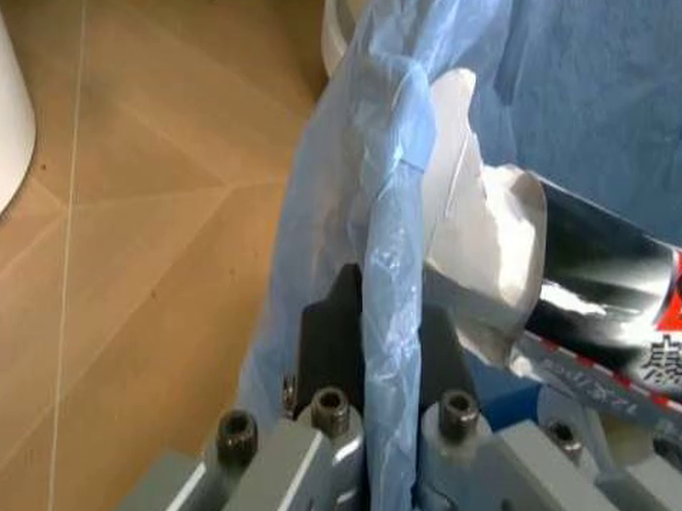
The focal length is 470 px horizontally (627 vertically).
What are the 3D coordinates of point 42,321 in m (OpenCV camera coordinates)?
(-0.324, 0.054, 0.492)

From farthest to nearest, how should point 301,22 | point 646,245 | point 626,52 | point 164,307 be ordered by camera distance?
point 301,22 → point 164,307 → point 626,52 → point 646,245

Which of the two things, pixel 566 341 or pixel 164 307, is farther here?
pixel 164 307

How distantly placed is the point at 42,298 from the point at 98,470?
172mm

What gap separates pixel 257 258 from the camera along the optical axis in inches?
22.48

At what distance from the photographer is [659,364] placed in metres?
0.107

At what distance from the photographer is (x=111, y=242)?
553mm

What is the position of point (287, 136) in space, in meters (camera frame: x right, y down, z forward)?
(-0.078, -0.128, 0.679)

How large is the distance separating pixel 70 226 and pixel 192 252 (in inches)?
5.87

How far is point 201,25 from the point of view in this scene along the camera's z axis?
0.779 metres

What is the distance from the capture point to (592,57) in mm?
163

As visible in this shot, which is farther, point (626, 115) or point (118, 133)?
point (118, 133)

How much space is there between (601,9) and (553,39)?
0.015 m

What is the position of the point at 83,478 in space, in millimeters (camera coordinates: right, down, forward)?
(-243, 158, 423)

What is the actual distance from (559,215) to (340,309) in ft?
0.179

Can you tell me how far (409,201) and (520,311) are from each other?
0.122 ft

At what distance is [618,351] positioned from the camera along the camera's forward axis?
4.26 inches

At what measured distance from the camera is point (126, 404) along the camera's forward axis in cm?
46.2

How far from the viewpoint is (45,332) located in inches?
19.14

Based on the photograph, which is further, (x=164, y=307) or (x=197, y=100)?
(x=197, y=100)

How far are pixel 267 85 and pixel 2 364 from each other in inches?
17.76

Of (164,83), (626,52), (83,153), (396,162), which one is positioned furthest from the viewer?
(164,83)

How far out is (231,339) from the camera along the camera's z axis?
514 millimetres
